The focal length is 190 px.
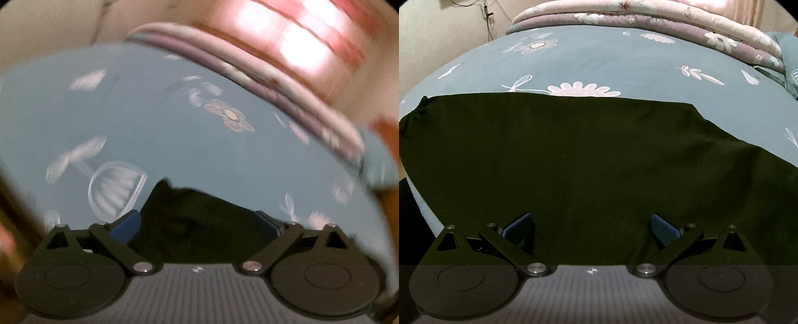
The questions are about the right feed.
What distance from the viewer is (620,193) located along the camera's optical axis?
0.539 ft

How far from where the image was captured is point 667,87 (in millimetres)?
299

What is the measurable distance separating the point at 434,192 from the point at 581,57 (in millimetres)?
435

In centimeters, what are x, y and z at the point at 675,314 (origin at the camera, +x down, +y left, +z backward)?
(3.7, -2.1, -3.4)

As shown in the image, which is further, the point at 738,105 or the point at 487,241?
the point at 738,105

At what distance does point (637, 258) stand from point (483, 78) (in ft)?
1.759

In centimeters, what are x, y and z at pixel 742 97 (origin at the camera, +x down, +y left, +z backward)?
(-17.0, -34.1, -29.5)

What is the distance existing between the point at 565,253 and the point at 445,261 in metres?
0.099

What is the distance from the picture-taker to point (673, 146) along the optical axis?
191 millimetres

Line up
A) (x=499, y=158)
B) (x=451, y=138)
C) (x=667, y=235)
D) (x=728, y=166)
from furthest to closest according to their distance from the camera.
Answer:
(x=451, y=138), (x=499, y=158), (x=728, y=166), (x=667, y=235)

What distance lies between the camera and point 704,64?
1.347 ft

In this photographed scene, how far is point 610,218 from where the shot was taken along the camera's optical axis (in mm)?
151

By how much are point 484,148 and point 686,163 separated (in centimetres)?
24.0

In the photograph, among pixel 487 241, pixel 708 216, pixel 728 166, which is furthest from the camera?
pixel 728 166

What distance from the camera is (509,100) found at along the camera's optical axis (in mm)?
268

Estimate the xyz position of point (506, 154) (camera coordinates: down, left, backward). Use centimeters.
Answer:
(-2.0, 10.1, -20.0)

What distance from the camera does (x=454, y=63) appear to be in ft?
2.204

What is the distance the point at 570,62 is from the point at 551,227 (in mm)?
396

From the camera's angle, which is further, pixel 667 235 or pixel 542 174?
pixel 542 174

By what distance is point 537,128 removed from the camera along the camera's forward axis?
0.729 feet

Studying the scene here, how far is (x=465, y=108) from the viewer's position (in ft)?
0.905

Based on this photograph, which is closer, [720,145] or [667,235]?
[667,235]

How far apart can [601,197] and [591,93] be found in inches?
7.74
